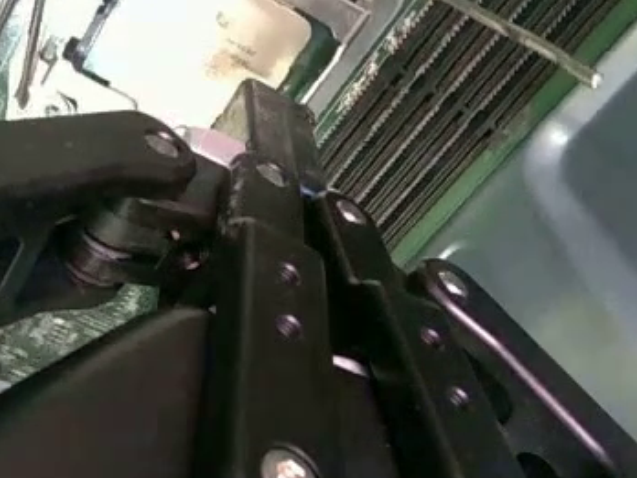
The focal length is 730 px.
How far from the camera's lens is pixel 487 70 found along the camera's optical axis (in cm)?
19.1

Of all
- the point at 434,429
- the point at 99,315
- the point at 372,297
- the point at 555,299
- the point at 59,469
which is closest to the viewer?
the point at 59,469

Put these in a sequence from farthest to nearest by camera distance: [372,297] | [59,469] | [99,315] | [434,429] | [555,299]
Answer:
[99,315], [555,299], [372,297], [434,429], [59,469]

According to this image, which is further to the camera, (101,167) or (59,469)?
(101,167)

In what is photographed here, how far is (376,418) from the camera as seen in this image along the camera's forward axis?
0.091 m

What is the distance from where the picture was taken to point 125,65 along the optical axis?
172mm

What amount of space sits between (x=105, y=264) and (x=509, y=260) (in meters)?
0.121

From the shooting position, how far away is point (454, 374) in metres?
0.095

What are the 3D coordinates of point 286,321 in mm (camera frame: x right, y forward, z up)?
(-4, 86, -9)

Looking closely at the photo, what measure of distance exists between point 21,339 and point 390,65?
0.484ft

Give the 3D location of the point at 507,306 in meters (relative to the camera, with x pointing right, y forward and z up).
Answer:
(0.046, 0.190, -0.016)

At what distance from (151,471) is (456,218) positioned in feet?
0.541

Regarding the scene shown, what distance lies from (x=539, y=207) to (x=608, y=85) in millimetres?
36

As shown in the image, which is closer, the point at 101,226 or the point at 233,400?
the point at 233,400

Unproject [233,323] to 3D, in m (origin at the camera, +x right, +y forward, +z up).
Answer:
(-0.009, 0.081, -0.009)

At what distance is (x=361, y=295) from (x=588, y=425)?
3.5 cm

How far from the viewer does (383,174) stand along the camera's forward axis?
20.7 centimetres

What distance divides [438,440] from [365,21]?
0.120 meters

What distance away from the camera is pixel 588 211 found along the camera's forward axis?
183 millimetres

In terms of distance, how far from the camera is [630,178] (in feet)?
0.580

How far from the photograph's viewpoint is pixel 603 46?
0.192 meters

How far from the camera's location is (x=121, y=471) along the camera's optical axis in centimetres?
6.4

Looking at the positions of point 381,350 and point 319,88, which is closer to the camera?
point 381,350
